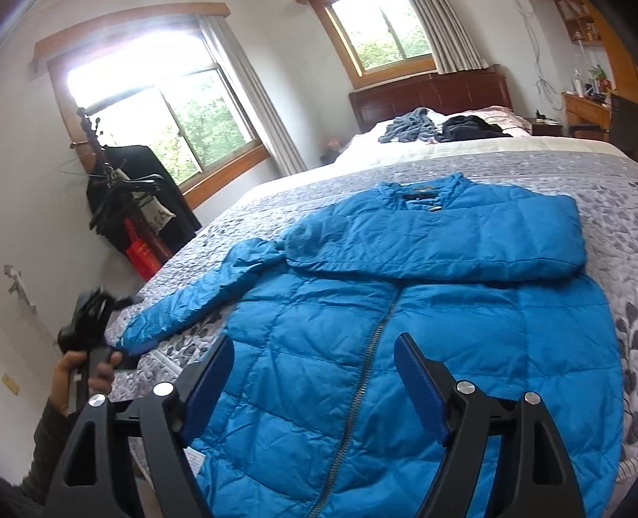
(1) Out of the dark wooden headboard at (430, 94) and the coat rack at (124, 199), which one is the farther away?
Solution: The dark wooden headboard is further away.
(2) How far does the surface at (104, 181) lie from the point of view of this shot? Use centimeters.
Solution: Roughly 93.1 cm.
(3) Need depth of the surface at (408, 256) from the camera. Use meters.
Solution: About 0.296 m from the camera.
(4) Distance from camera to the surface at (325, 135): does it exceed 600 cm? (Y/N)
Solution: N
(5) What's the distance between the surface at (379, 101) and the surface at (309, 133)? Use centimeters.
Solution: Estimated: 95.3 cm.
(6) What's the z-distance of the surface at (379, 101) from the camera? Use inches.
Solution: I'd estimate 99.6 in.
